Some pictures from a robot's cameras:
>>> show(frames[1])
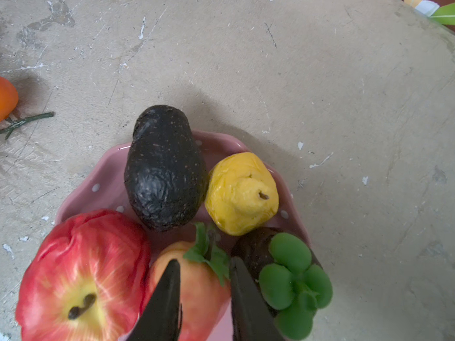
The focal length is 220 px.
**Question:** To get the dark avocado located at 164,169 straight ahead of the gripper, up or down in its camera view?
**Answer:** up

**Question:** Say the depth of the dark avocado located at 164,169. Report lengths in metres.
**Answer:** 0.135 m

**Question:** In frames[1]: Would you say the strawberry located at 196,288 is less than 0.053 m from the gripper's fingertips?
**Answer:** yes

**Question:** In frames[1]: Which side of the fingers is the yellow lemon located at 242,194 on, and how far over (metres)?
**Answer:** right 0.026 m

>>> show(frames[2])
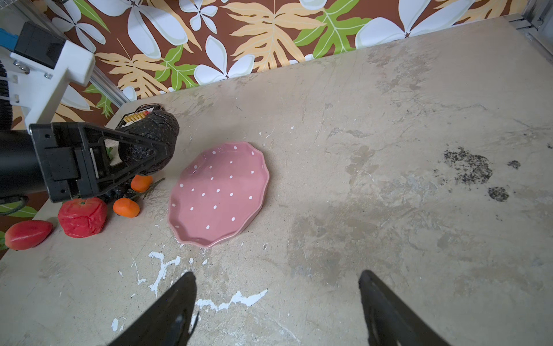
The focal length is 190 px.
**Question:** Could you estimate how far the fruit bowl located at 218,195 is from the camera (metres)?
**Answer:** 0.351 m

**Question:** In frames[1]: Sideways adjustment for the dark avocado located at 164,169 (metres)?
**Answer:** left 0.022 m

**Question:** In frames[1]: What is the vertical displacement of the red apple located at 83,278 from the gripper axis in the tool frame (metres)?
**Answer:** down 0.014 m

